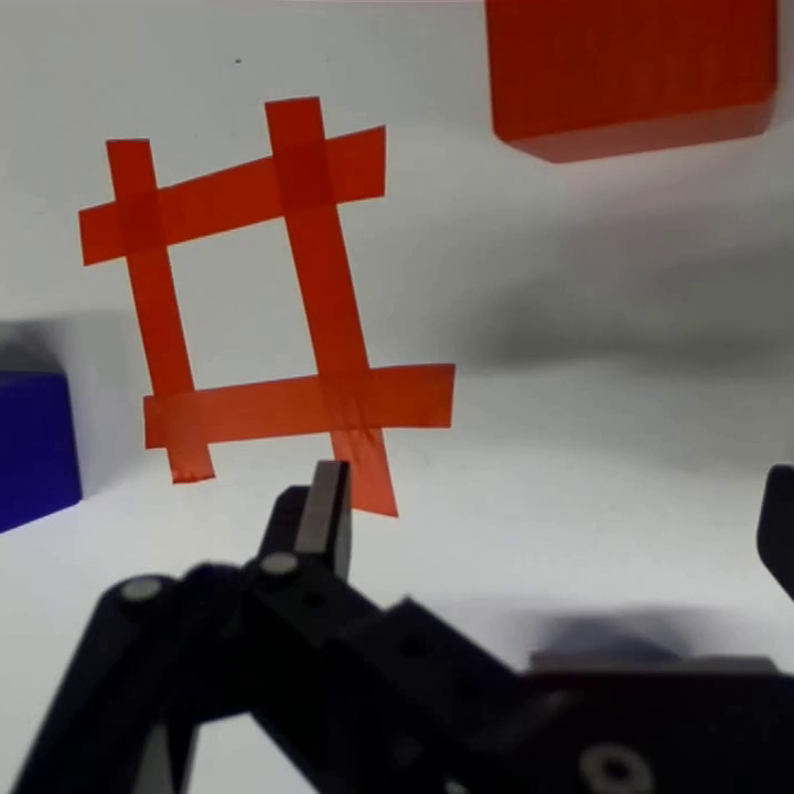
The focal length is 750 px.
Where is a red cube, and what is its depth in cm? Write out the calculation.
Pixel: (624, 75)
Edges: (491, 81), (776, 81)
Apparent span = 776 − 491 = 285 px
Physical span ≈ 4.9 cm
Distance from the camera = focal length × physical span ÷ apparent span = 750 × 4.9 ÷ 285 = 12.9 cm
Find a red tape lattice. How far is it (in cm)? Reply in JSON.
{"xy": [351, 400], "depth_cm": 22.8}
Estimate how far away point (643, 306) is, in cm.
18.7
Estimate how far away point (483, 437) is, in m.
0.21
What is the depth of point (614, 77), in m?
0.13
